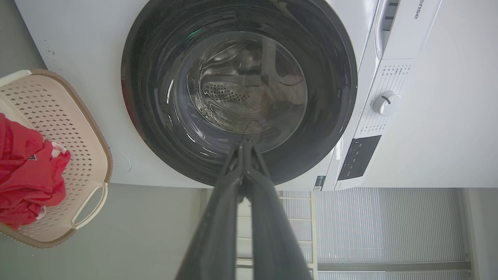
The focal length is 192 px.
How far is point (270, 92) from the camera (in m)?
0.478
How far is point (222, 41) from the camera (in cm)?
40.5
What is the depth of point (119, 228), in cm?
72.5
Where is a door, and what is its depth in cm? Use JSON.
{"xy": [155, 128], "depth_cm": 46.0}
